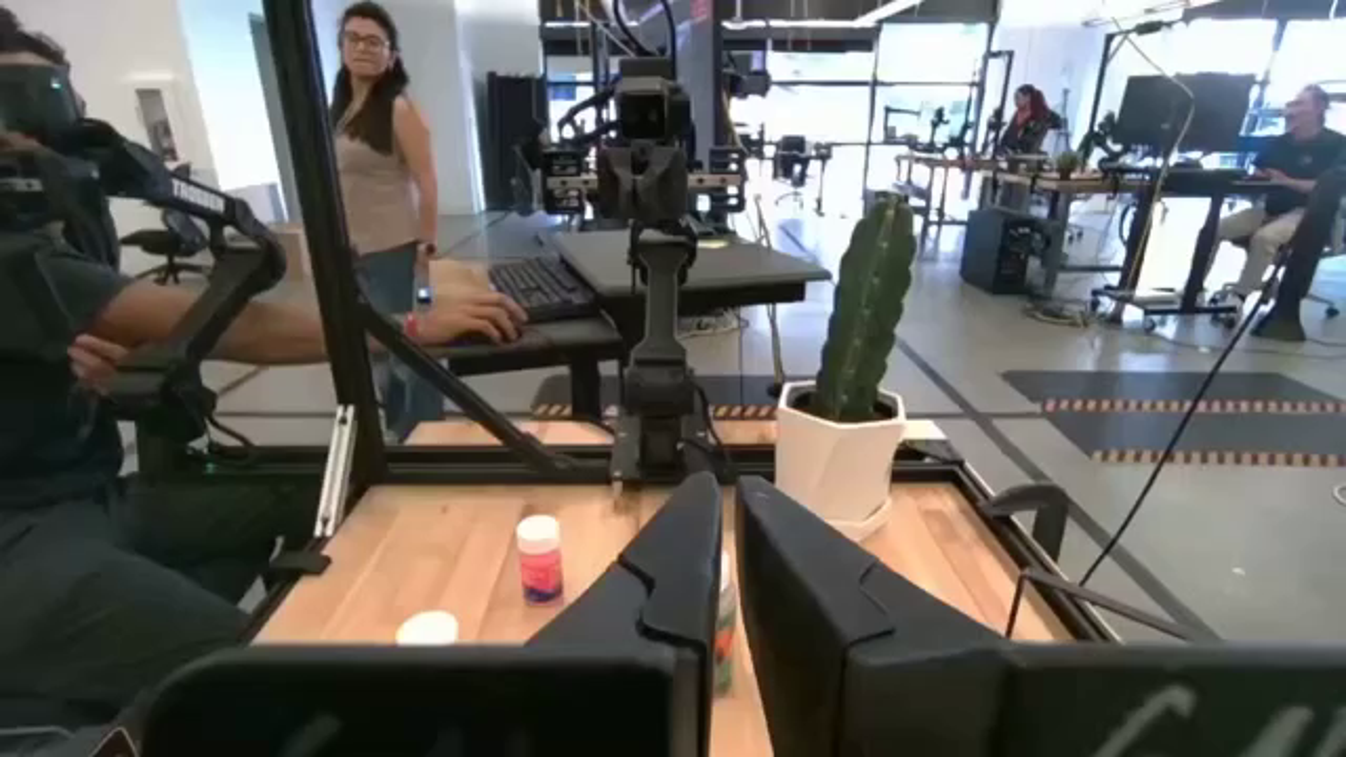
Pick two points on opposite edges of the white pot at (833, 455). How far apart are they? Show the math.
True size: about 11.8 cm
Edge pixels: (776, 455), (889, 467)
Size in pixels = sqrt((889 - 776)^2 + (467 - 455)^2) = 114 px
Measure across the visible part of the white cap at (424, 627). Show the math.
True size: about 4.3 cm
Edge pixels: (400, 627), (457, 627)
Size in pixels = 457 - 400 = 57 px
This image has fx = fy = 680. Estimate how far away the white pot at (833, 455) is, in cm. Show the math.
Distance from the camera = focal length * true size / size in pixels = 680 * 11.8 / 114 = 70.4 cm
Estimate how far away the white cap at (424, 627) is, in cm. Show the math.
Distance from the camera = focal length * true size / size in pixels = 680 * 4.3 / 57 = 51.3 cm
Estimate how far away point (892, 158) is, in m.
5.188
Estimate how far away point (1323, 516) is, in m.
2.356
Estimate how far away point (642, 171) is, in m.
0.593
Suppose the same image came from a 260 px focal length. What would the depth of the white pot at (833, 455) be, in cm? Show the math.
Distance from the camera = focal length * true size / size in pixels = 260 * 11.8 / 114 = 26.9 cm
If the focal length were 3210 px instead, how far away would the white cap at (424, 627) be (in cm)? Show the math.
Distance from the camera = focal length * true size / size in pixels = 3210 * 4.3 / 57 = 242.2 cm
